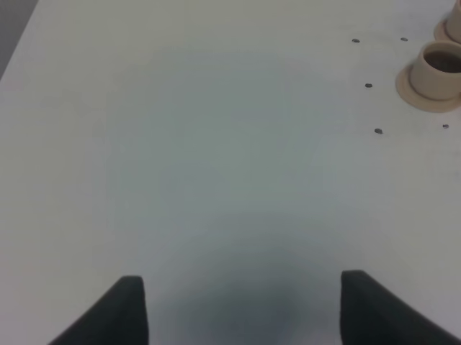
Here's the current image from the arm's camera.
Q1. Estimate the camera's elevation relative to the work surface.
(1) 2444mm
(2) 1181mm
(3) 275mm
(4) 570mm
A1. 3

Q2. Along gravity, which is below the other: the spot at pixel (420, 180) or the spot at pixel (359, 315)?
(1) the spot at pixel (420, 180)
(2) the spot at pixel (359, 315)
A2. 1

